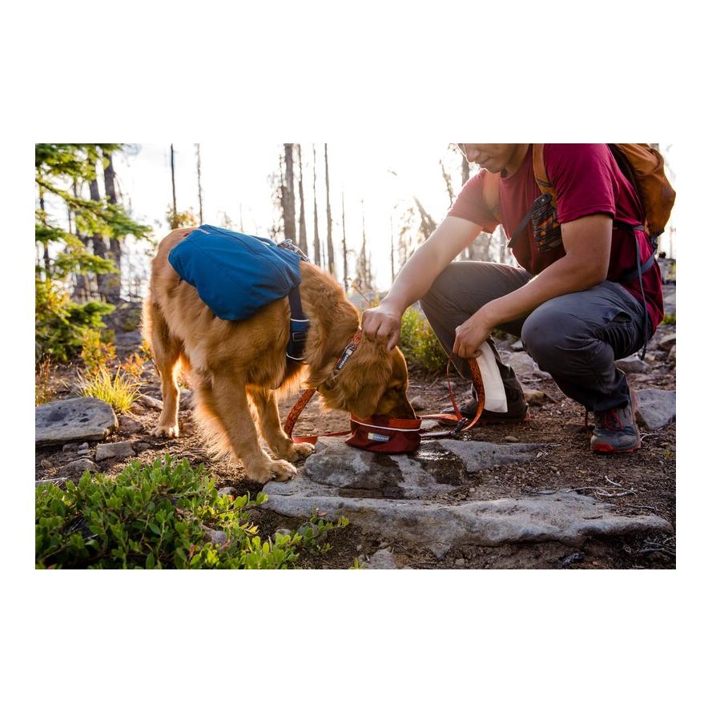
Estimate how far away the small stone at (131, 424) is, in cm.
397.5
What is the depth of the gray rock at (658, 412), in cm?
345.3
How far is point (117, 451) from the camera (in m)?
3.328
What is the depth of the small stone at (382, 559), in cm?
208.8
